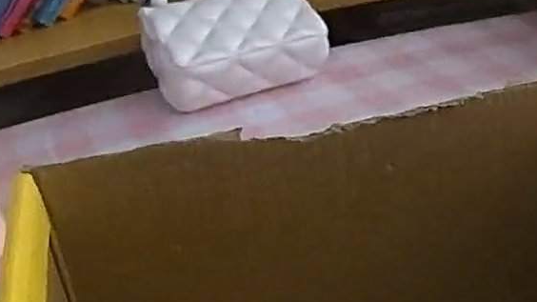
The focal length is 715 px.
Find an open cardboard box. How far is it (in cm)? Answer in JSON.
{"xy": [328, 244], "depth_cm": 26.0}
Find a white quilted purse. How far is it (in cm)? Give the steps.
Location: (233, 44)
Edges: (144, 52), (310, 4)
Size in pixels = sqrt((310 - 144)^2 + (52 - 4)^2) = 173 px
Physical size ≈ 12.5 cm
Distance from the camera = focal length * physical size / size in pixels = 715 * 12.5 / 173 = 51.7 cm
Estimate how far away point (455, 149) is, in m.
0.25
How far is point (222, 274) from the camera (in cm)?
25.9
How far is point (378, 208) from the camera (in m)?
0.25
